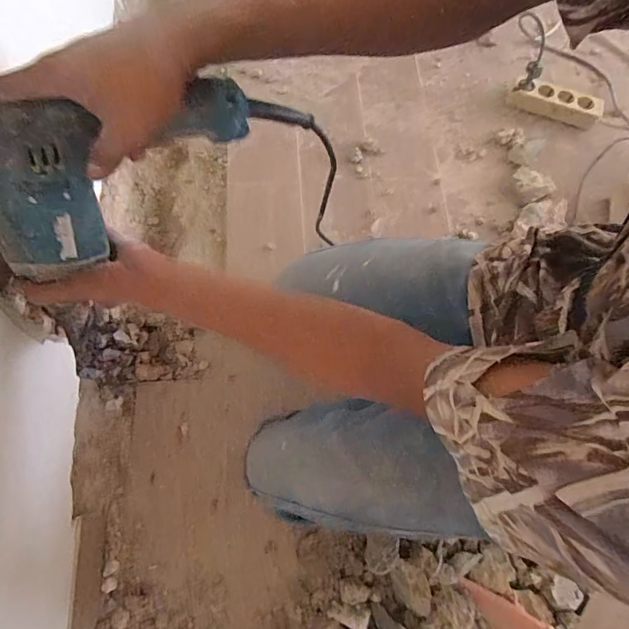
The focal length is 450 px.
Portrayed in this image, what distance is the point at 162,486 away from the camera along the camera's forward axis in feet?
2.266

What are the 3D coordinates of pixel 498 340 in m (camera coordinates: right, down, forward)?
(0.212, 0.030, 0.515)

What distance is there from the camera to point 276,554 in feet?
2.179

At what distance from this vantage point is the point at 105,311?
30.05 inches

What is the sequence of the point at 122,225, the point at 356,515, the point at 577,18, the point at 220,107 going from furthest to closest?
the point at 122,225
the point at 356,515
the point at 220,107
the point at 577,18

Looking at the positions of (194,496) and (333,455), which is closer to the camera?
(333,455)

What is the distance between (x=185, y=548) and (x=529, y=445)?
1.985 feet

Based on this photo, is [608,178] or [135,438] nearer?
[135,438]

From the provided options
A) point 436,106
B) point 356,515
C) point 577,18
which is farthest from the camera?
point 436,106

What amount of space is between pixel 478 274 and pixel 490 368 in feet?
1.032

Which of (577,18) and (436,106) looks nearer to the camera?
(577,18)

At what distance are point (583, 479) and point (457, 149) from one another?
2.991 ft

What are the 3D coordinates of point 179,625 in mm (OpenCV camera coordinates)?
(-188, 433, 621)

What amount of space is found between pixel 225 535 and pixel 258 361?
27.1 cm

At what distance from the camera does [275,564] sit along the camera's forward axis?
25.84 inches

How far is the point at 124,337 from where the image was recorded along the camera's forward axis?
76.5 centimetres

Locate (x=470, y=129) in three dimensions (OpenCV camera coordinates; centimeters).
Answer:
(34.6, -41.1, 99.2)

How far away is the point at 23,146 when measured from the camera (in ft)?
0.979

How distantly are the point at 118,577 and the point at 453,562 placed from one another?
0.482 metres

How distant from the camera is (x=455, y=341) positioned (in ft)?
1.783

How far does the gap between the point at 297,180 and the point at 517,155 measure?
48.2cm

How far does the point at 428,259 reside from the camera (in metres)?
0.603

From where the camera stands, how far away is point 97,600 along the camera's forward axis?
0.629m
